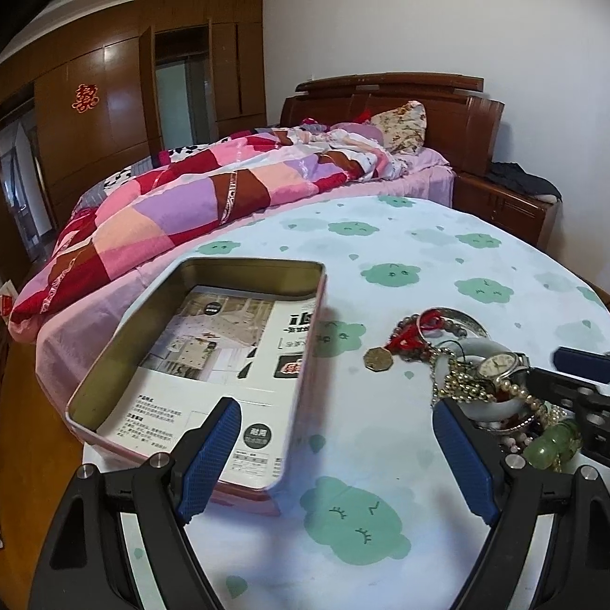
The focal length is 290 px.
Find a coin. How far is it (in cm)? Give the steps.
Position in the image: (378, 358)
Opposite edges: (364, 362), (392, 356)
Size in pixels = √((392 − 364)² + (362 − 356)²) = 29 px
Physical size ≈ 2.3 cm
Depth = focal length × physical size / size in pixels = 290 × 2.3 / 29 = 23.0 cm
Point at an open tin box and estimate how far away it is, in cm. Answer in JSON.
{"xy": [201, 356], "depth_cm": 22.2}
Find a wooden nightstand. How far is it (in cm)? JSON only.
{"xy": [506, 206], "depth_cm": 116.1}
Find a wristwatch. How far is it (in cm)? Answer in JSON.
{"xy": [501, 363], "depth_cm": 18.1}
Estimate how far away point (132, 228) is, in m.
0.622
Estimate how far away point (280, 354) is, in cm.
22.8
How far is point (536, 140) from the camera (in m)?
1.084
